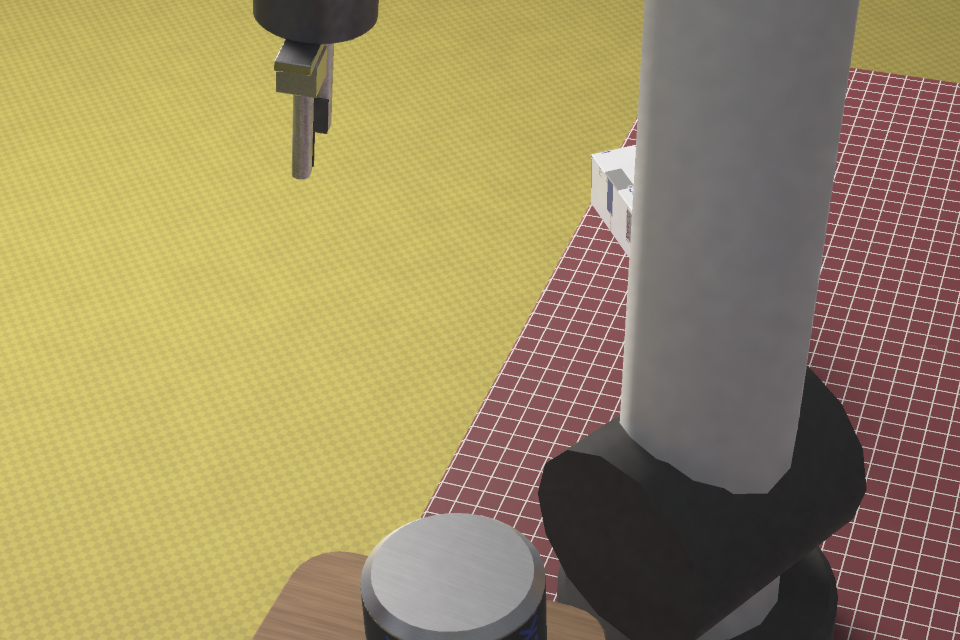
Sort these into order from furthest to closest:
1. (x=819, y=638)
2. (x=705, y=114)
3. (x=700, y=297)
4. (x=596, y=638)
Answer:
(x=819, y=638), (x=596, y=638), (x=700, y=297), (x=705, y=114)

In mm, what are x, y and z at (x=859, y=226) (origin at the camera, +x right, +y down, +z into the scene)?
(246, -61, 1174)

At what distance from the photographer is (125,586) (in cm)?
223.9

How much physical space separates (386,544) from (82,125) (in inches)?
100.89

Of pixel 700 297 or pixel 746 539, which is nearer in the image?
pixel 700 297

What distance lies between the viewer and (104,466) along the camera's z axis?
7.919 ft

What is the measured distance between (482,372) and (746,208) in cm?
185.3

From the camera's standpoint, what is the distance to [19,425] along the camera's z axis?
2.49 meters

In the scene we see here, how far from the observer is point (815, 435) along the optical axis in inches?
32.34

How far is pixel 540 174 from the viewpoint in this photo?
293.1 cm

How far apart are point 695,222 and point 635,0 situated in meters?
2.74

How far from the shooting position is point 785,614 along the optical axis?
86.5 cm

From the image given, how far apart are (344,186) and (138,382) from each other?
0.55 metres

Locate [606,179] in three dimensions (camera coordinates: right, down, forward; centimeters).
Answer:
(8.1, -9.0, 116.2)

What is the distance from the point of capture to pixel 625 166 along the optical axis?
1.17m

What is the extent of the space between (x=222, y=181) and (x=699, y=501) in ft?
7.36

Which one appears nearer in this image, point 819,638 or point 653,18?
point 653,18

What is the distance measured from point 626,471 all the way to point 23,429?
1.83 m

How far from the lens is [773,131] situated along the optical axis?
26.43 inches

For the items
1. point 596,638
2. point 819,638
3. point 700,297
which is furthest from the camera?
point 819,638

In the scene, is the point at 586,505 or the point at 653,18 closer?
the point at 653,18

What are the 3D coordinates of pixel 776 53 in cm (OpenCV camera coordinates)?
(10.6, -9.6, 65.0)

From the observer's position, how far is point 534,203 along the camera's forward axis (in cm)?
286.6
